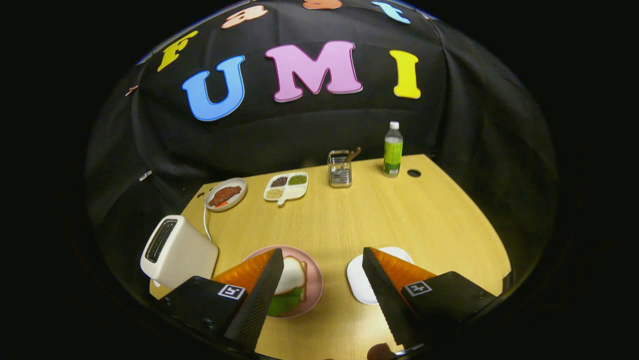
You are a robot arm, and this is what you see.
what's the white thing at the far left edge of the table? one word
Toaster
Next, the distance between the pink plate near 314,285 and the white tray near 357,280. Measure in centimetres. A rough figure will do.
8cm
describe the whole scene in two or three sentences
A gripper with black and orange fingers reaches over a light wooden table holding a white toaster, a pink plate with a sandwich-like item, a white dish, a divided dish of small foods, a plate of reddish-brown food, a metal container and a green-labelled bottle. Behind the table hangs a black cloth with large colorful letters, including UMI. The fisheye lens leaves the corners of the image black.
How big is the depth gap between the white divided dish near 287,187 and the surface at 318,239 in centimetres? A rough figure will do.
19cm
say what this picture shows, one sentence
A fisheye view from a two-finger gripper over a wooden table set with food items and a few kitchen things, in front of a black curtain with colorful letters.
Pick the farther one: the light wooden table near 349,220 or the white tray near 357,280.
the light wooden table
